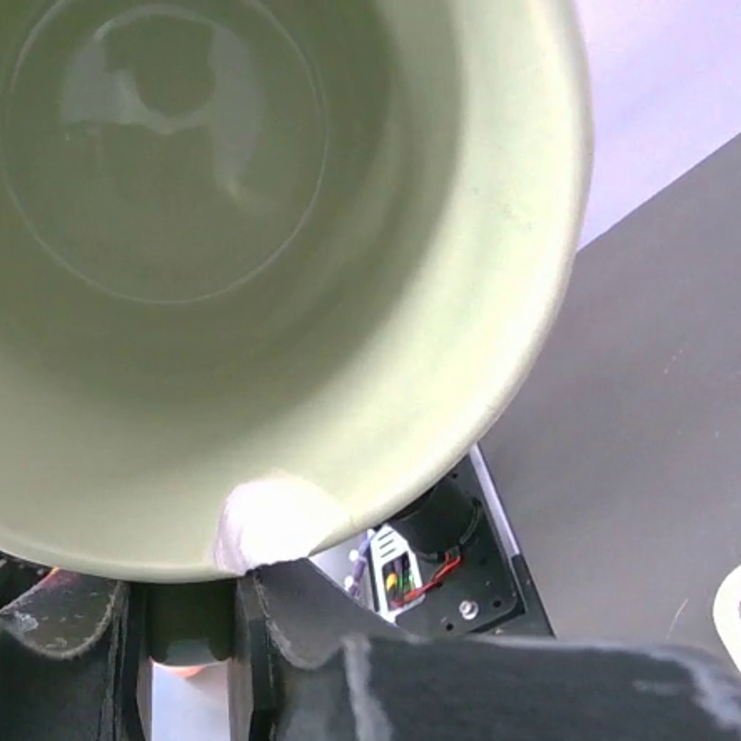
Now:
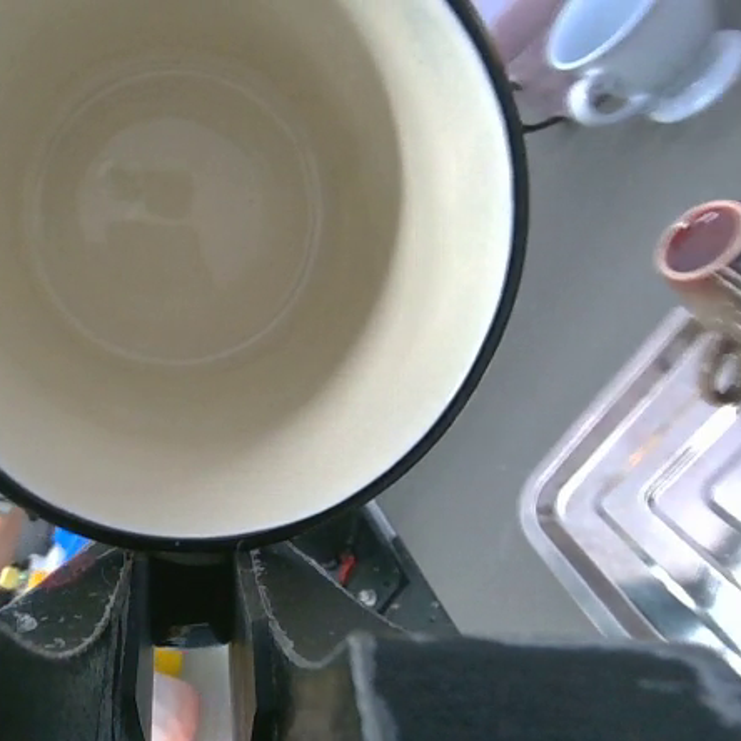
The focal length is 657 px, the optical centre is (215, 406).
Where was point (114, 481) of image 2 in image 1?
moved
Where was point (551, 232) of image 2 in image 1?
out of view
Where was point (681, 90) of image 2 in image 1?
out of view
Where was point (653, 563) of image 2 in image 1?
out of view
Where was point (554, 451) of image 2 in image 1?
out of view
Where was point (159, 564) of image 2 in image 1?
on the gripper
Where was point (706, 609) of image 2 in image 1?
out of view
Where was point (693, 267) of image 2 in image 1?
out of view
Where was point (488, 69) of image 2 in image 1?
out of view
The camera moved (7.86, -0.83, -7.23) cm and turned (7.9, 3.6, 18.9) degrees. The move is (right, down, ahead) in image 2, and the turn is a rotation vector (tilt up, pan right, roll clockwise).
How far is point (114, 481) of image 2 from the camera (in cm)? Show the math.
In image 1: it moved, so can't triangulate
Estimated depth ≈ 10.8 cm
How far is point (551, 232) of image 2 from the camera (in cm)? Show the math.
In image 1: out of view, so can't triangulate
Estimated depth ≈ 52.9 cm
